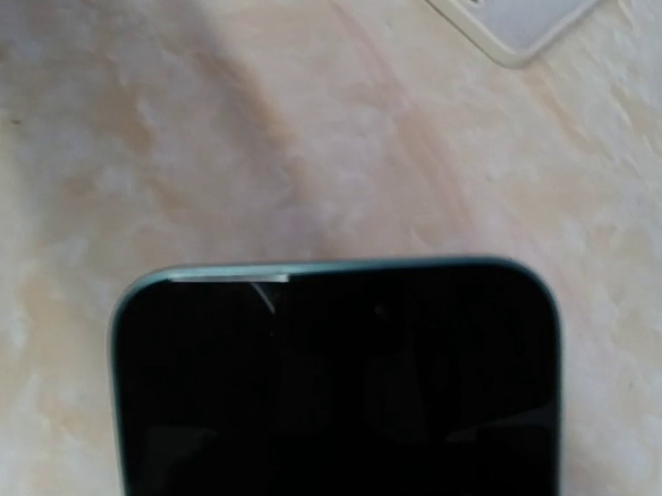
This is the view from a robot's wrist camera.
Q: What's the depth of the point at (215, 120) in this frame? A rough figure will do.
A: 22 cm
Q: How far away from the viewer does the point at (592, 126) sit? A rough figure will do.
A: 27 cm
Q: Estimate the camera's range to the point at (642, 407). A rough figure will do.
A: 22 cm
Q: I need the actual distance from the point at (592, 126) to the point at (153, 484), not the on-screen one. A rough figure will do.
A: 27 cm
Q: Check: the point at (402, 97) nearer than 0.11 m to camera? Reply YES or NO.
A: NO
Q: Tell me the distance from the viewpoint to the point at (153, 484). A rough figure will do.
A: 9 cm
